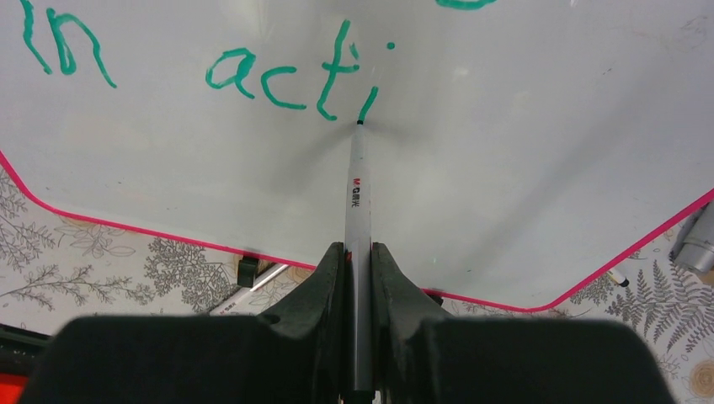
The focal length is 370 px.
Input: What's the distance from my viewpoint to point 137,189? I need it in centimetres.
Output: 24.3 cm.
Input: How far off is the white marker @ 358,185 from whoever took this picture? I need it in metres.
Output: 0.154 m.
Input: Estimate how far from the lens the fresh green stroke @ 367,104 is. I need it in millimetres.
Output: 177 mm.
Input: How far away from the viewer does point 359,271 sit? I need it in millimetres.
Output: 118 mm.
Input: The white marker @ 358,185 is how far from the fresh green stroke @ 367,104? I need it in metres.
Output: 0.047 m.
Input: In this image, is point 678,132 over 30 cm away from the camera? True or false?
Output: False.
